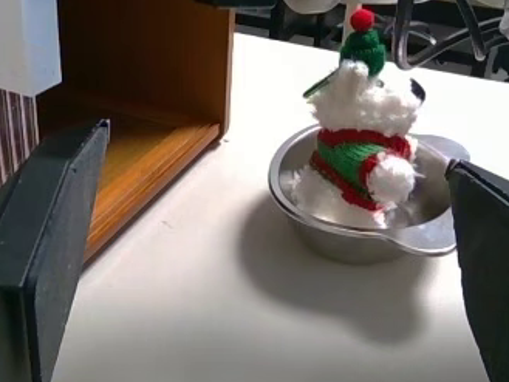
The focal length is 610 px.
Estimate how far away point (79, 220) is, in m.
0.091
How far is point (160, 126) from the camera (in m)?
0.470
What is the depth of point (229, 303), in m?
0.341
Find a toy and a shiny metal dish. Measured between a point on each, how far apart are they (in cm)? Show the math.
Toy: pixel (359, 172), depth ≈ 35.5 cm
Shiny metal dish: pixel (415, 229), depth ≈ 34.4 cm
Difference across the image ≈ 4.3 cm
Depth difference = 35.5 - 34.4 = 1.1 cm
Distance = √(difference across the image² + depth difference²) = √(4.3² + 1.1²) = 4.4 cm
